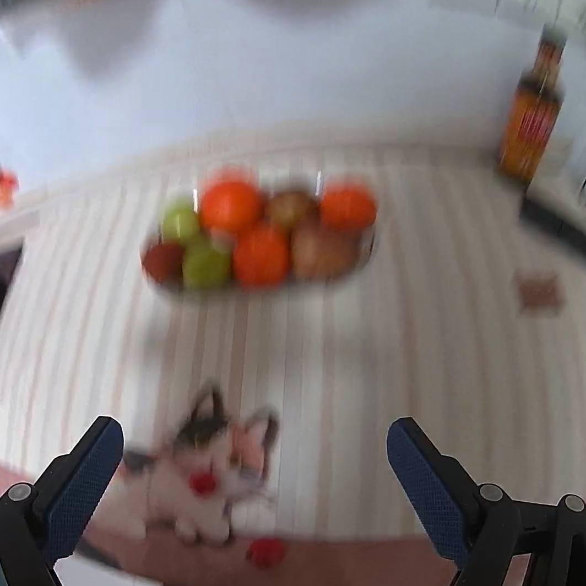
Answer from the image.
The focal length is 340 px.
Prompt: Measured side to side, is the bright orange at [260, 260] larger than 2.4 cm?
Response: Yes

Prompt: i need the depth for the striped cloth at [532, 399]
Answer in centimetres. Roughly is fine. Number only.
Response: 27

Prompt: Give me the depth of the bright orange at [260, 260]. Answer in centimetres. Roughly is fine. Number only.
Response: 34

